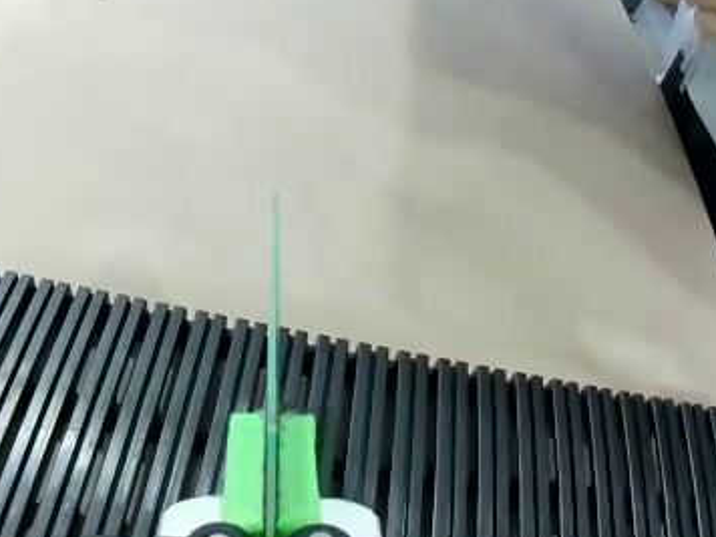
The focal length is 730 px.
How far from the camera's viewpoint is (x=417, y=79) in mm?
448

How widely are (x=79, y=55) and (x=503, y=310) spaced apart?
0.289 meters

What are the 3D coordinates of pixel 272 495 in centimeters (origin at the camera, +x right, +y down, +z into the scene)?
(-1.4, 4.0, 12.2)

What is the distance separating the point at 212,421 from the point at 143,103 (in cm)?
21.1

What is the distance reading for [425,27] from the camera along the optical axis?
0.497 meters

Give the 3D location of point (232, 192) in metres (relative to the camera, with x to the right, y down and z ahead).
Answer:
(-0.061, -0.038, 0.349)

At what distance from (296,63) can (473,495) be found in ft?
0.957

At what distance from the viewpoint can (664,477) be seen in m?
0.262

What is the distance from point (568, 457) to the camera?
261 mm

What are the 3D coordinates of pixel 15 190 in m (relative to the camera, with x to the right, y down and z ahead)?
(-0.166, -0.039, 0.324)

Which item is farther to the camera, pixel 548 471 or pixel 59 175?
pixel 59 175

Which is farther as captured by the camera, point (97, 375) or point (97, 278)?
point (97, 278)

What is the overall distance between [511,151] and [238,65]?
0.563ft

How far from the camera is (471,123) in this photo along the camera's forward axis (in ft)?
1.398

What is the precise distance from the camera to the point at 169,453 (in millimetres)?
233

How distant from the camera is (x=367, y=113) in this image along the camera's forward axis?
0.414m

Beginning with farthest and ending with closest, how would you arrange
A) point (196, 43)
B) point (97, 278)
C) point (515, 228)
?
point (196, 43), point (515, 228), point (97, 278)

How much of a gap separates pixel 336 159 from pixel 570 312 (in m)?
0.144

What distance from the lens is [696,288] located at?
37.2 cm

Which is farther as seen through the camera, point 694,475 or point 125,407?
point 694,475

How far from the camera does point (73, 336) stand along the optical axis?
0.256 meters

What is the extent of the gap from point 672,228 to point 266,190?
0.237m

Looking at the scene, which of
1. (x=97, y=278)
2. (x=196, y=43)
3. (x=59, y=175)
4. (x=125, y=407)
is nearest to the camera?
(x=125, y=407)
